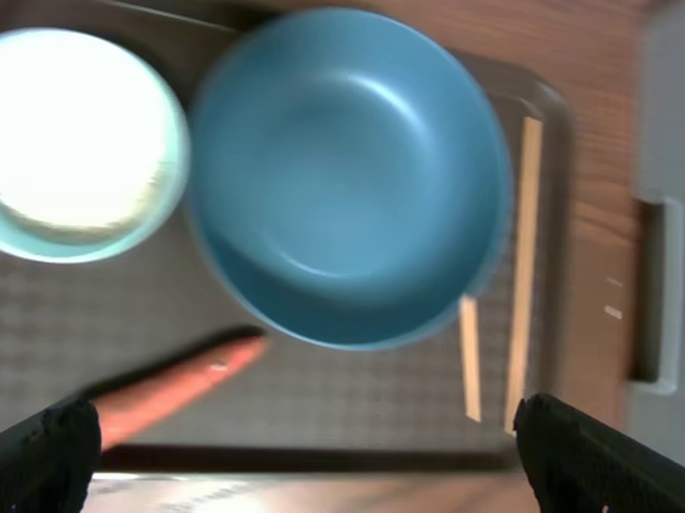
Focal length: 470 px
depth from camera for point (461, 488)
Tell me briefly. Point (461, 488) sits about 13.4 inches away.
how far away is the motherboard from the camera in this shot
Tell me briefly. I can't find the motherboard in this picture.
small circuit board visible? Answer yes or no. No
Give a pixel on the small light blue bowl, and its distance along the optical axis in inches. (56, 143), 9.9 inches
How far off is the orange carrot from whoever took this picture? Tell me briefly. 10.2 inches, roughly.
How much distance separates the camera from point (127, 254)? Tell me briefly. Somewhere near 10.7 inches.
